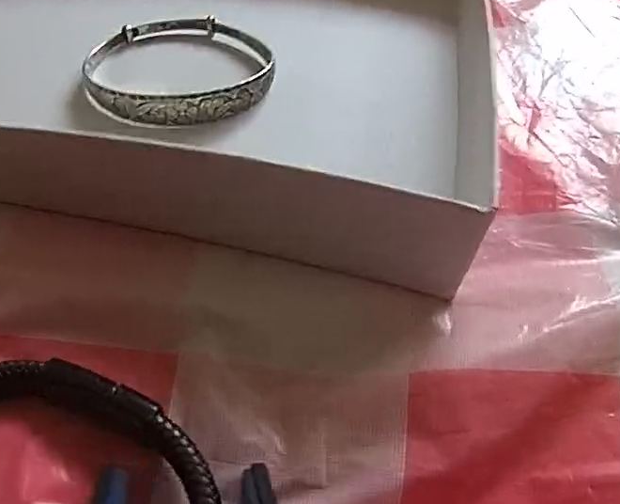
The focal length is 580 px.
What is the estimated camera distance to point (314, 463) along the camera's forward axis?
11.8 centimetres

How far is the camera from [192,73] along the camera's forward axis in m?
0.20

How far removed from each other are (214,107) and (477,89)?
8.3 cm

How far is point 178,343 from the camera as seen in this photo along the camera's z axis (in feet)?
0.44

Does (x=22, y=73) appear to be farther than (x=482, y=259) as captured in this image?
Yes

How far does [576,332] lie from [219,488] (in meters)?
0.10

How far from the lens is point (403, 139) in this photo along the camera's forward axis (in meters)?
0.18

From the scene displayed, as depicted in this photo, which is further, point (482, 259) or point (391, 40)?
point (391, 40)

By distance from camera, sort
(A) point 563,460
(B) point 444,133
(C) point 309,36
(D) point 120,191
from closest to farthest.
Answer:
(A) point 563,460
(D) point 120,191
(B) point 444,133
(C) point 309,36

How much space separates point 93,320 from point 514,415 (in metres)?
0.10

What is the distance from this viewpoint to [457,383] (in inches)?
5.17

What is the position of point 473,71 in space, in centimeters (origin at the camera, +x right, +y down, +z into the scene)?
(5.6, -6.0, 18.0)

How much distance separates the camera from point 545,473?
118 mm

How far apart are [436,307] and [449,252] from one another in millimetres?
17

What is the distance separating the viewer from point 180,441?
0.363ft

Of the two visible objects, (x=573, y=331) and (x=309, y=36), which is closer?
(x=573, y=331)

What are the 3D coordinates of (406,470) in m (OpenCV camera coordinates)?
(0.022, 0.046, 0.119)

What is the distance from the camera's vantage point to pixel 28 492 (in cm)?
10.4

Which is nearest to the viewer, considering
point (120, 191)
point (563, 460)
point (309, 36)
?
point (563, 460)

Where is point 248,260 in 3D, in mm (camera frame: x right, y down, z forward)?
(-16, 2, 150)

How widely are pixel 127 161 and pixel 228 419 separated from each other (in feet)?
0.22

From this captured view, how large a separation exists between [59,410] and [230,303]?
0.161 ft

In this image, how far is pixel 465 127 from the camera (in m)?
0.18
